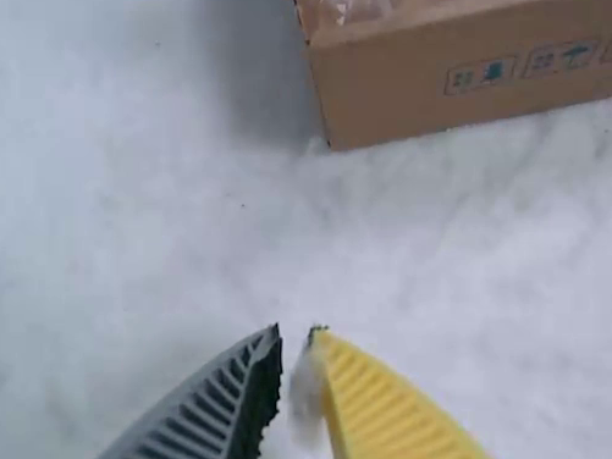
How much distance separates the camera from the spot at <474, 130> in cm? Use a full sentence.

From where the picture was taken, the spot at <474, 130> is about 19.9 cm away.

How much distance separates the camera from the spot at <80, 258> in cm? Use a full sentence.

From where the picture was taken, the spot at <80, 258> is about 20.2 cm away.

How much distance separates the camera from the spot at <263, 65> in cm? Use a full sentence.

From where the picture was taken, the spot at <263, 65> is about 22.3 cm away.

How much distance separates the camera from the spot at <65, 426> in cm? Use a full sentence.

From where the picture was taken, the spot at <65, 426> is about 18.0 cm away.

How much distance separates the camera from the spot at <478, 6> in cm? Use a full sentence.

From where the picture was taken, the spot at <478, 6> is about 14.4 cm away.

How much distance separates the camera from the spot at <477, 76> in cm? Use a full sentence.

From where the picture was taken, the spot at <477, 76> is about 17.1 cm away.

What is the true 3D distance from the spot at <478, 6> to the spot at <477, 76> in cm? Use a full sentence.

From the spot at <478, 6> to the spot at <477, 76> it is 3.0 cm.

what is distance of the spot at <419, 433> to the camera
Answer in cm. Use a full sentence.

The spot at <419, 433> appears at a camera distance of 9.5 cm.

